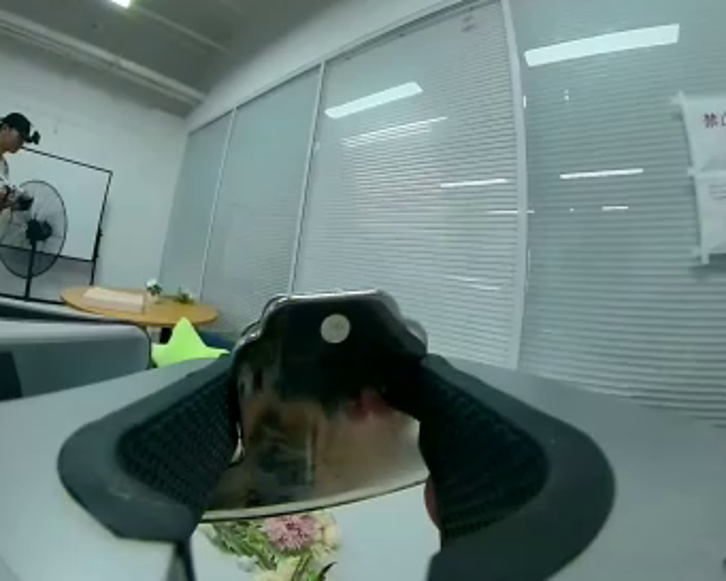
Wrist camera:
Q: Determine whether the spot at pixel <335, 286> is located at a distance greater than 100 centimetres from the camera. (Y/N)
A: Y
